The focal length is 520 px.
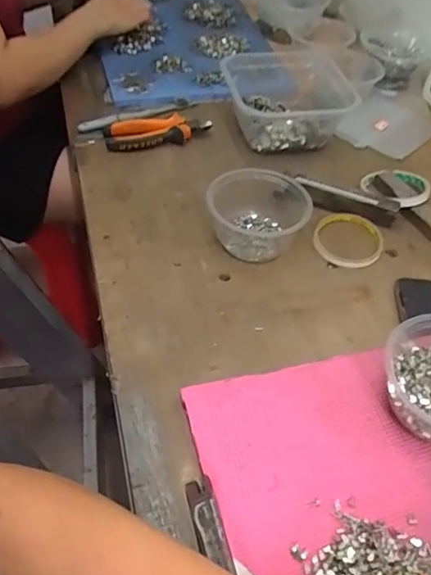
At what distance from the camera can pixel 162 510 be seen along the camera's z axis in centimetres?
40.6

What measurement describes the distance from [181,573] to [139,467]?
0.398ft

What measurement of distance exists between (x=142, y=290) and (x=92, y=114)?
30.9 centimetres

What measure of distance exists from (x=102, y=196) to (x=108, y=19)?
0.401m

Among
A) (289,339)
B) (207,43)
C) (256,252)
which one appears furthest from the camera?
(207,43)

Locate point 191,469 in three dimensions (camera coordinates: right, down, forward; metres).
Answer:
(-0.020, 0.151, 0.427)

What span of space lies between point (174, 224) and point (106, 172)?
0.398 feet

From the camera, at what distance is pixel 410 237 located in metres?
0.627

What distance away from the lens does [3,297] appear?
2.816 feet

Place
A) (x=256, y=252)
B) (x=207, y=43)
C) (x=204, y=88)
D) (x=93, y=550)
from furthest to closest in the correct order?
(x=207, y=43)
(x=204, y=88)
(x=256, y=252)
(x=93, y=550)

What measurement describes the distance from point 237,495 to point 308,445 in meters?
0.075

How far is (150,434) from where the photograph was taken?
1.466 feet

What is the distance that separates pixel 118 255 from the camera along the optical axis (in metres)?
0.575

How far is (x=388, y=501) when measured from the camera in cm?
40.7

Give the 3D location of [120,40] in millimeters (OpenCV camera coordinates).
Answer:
(-154, -403, 840)

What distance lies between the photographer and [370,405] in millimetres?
464

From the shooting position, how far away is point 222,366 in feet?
1.622

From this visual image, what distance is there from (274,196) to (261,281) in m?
0.122

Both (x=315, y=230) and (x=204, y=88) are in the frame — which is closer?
(x=315, y=230)

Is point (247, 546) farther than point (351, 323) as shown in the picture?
No

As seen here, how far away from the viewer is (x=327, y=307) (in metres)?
0.554

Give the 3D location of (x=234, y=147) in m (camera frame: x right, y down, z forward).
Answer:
(0.027, -0.201, 0.737)

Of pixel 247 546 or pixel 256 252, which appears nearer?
pixel 247 546
